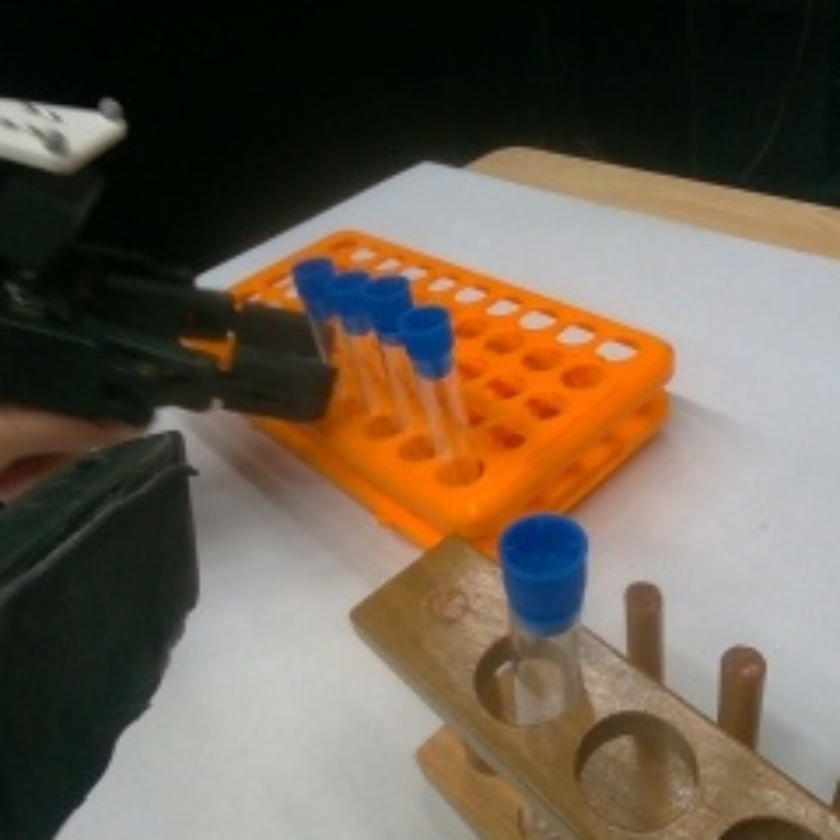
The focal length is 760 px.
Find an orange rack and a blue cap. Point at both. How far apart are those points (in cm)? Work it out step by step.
Orange rack: pixel (565, 376), depth ≈ 30.9 cm
Blue cap: pixel (544, 544), depth ≈ 14.2 cm
Offset across the image ≈ 4.6 cm
Depth offset = 30.9 - 14.2 = 16.7 cm
Total distance = √(offset across the image² + depth offset²) = √(4.6² + 16.7²) = 17.3 cm
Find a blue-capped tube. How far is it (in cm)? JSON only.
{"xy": [428, 334], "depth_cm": 22.7}
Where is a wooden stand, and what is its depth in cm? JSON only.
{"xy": [628, 771], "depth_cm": 15.2}
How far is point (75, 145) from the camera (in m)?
0.242
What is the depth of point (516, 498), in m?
0.268
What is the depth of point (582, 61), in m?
1.613
